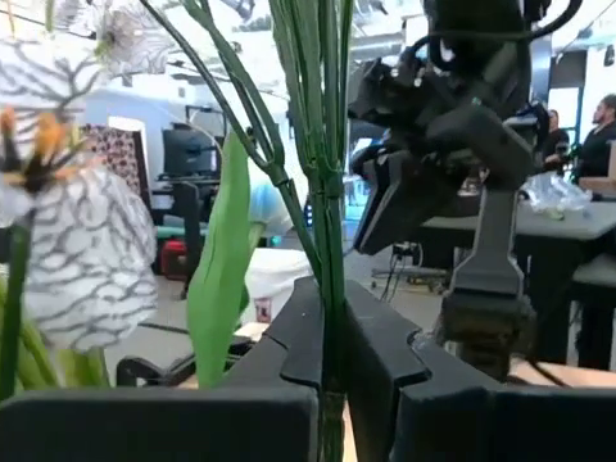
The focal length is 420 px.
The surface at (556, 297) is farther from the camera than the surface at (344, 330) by 0.79 m.
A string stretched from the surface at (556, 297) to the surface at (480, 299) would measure 0.55 m.
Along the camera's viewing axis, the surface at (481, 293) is 0.45 m out.
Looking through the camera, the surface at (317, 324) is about 0.08 m away.
